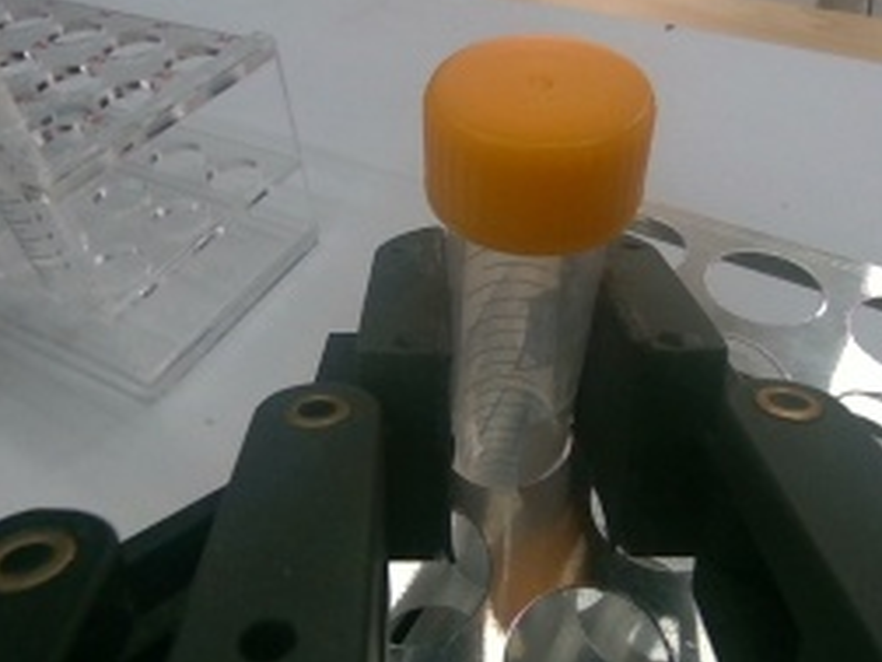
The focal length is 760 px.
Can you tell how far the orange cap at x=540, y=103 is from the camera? Estimated at 5.8 centimetres.
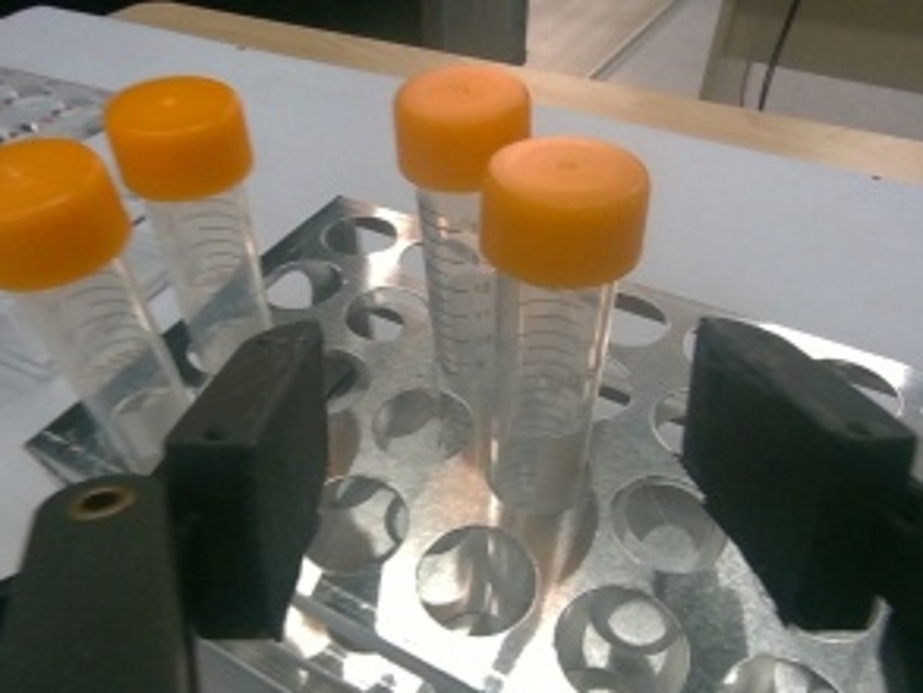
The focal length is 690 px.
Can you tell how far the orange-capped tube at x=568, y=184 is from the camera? Estimated at 8.2 centimetres.
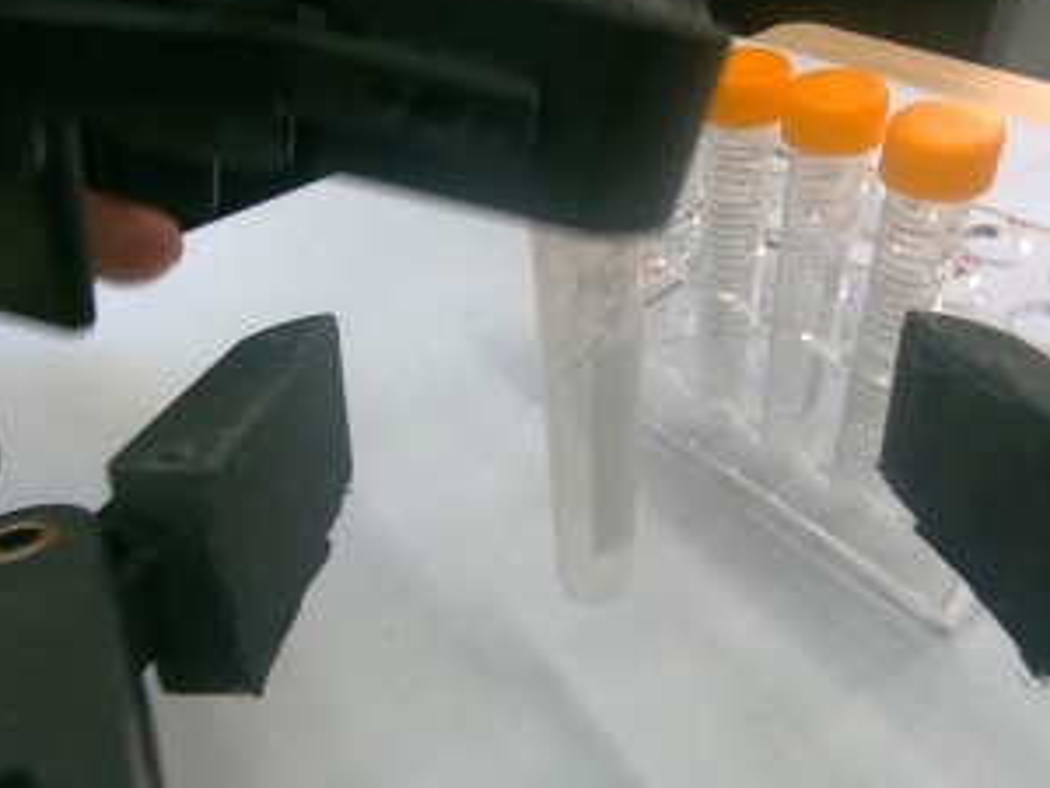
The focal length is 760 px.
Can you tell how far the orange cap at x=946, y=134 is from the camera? Estimated at 14.0 centimetres.
